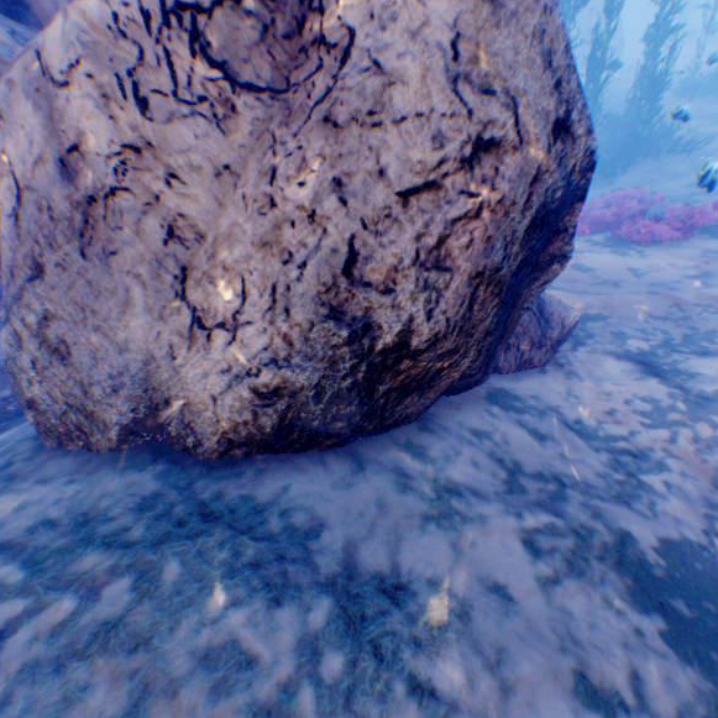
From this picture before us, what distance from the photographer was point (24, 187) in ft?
9.13

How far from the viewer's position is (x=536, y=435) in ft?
12.0

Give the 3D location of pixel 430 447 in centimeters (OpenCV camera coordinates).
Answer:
(58, 71, 313)

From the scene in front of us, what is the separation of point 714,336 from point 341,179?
607cm

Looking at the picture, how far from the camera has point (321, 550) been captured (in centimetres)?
235

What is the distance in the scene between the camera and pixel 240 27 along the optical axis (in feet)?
7.86

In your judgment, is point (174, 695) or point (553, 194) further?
point (553, 194)

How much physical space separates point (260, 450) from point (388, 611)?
1.30 meters

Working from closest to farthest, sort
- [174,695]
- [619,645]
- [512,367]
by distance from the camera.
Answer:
[174,695] → [619,645] → [512,367]

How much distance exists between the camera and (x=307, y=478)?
2.72 metres

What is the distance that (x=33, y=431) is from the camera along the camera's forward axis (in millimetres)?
3582

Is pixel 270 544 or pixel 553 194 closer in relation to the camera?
pixel 270 544

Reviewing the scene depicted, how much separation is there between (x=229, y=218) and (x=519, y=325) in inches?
131

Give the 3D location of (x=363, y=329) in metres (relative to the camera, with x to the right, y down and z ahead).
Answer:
(0.03, -0.18, 2.41)

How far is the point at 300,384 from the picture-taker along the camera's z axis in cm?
252

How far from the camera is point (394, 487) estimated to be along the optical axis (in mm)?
2737

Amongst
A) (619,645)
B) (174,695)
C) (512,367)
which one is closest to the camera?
(174,695)

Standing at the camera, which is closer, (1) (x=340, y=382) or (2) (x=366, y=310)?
(2) (x=366, y=310)

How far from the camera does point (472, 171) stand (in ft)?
7.57

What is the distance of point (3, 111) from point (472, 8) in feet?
10.1

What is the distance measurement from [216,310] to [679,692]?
3.49 meters

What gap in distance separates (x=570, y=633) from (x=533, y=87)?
10.5ft

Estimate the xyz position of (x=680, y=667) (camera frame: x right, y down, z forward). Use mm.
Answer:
(1902, 1829, 2244)
